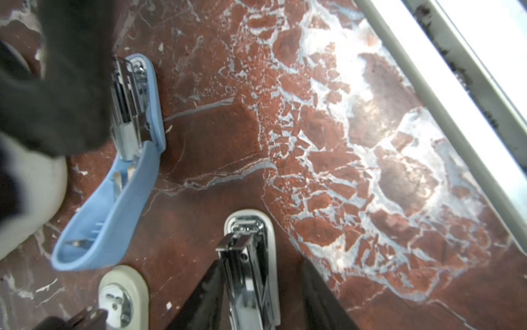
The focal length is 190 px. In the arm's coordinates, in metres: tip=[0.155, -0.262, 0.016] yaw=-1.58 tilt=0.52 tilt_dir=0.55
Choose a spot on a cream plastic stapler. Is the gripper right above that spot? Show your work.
Cream plastic stapler: pixel (250, 251)
Where the gripper would land: (261, 271)
Offset right in the image ≈ -0.002 m
Offset up in the image ≈ 0.014 m
Image right, in the arm's axes = (cos(yaw), sin(yaw)) = (cos(-1.58), sin(-1.58)) = (-0.009, -1.000)
Image up, in the arm's axes = (-sin(yaw), cos(yaw)) = (1.000, -0.009)
Move = offset right × image right + offset up × image up = -0.002 × (-0.009, -1.000) + 0.014 × (1.000, -0.009) = (0.014, 0.002) m
New position = tip + move = (0.155, -0.262) + (0.014, 0.002) = (0.169, -0.260) m
Distance to move = √(0.014² + 0.002²) = 0.014 m
Lined up (within 0.02 m)? 0.014 < 0.02, so yes
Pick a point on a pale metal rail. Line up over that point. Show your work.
Pale metal rail: pixel (456, 99)
Where the gripper would land: (261, 271)
Offset right in the image ≈ 0.084 m
Offset up in the image ≈ 0.077 m
Image right, in the arm's axes = (cos(yaw), sin(yaw)) = (cos(-1.58), sin(-1.58)) = (-0.009, -1.000)
Image up, in the arm's axes = (-sin(yaw), cos(yaw)) = (1.000, -0.009)
Move = offset right × image right + offset up × image up = 0.084 × (-0.009, -1.000) + 0.077 × (1.000, -0.009) = (0.076, -0.085) m
New position = tip + move = (0.155, -0.262) + (0.076, -0.085) = (0.231, -0.347) m
Distance to move = √(0.076² + (-0.085)²) = 0.114 m
Lined up already (within 0.02 m)? 0.114 ≥ 0.02, so no
